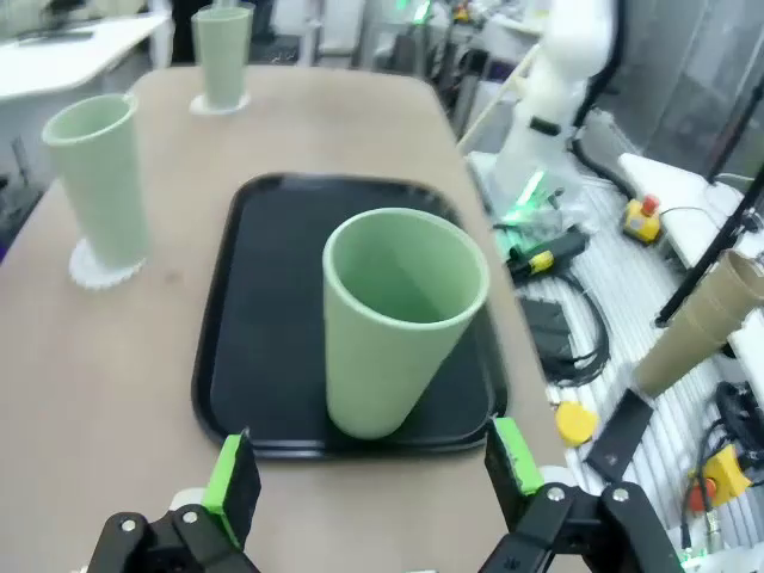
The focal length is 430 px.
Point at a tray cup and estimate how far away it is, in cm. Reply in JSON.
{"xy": [400, 324], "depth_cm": 19.4}
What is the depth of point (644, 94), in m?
2.216
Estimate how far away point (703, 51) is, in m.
1.713
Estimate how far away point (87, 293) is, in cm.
36.3
